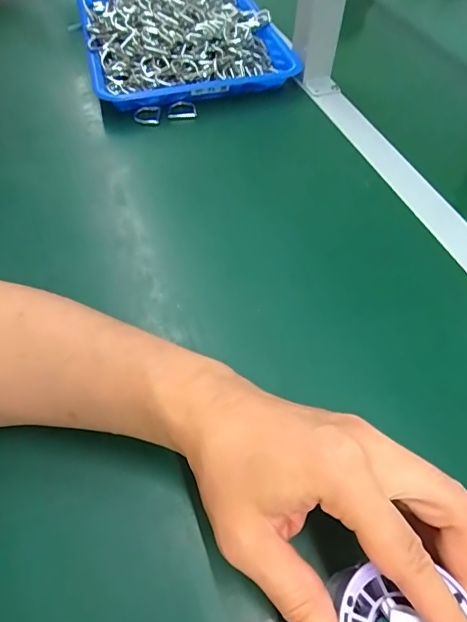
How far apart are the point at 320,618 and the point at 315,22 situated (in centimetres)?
54.8

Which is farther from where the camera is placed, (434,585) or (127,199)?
(127,199)

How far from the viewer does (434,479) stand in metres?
0.203

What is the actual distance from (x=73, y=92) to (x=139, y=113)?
0.373 feet

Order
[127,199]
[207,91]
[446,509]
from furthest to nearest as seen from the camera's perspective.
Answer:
[207,91], [127,199], [446,509]

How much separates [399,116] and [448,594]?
874 mm

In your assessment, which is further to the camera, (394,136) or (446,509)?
(394,136)

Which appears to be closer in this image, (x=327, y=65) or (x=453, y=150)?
(x=327, y=65)

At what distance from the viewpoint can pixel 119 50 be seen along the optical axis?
0.521 meters

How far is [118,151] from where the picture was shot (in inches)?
18.05

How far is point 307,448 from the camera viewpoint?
0.192m

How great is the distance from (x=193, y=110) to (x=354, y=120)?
20.1 cm

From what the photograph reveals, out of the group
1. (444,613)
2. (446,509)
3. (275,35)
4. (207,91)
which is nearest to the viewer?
(444,613)

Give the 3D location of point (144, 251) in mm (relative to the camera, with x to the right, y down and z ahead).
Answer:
(-79, -53, 381)

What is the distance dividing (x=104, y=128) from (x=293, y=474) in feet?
1.499

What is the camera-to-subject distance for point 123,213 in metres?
0.419

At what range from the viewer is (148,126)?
48.9 centimetres

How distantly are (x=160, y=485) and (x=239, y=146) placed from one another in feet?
1.202

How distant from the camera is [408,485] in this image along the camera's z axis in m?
0.203

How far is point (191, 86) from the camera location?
1.603 ft

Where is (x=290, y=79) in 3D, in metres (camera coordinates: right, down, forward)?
(0.068, -0.279, 0.514)

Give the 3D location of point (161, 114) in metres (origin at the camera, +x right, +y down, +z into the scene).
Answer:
(-0.087, -0.236, 0.509)

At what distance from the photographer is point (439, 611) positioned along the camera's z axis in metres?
0.178
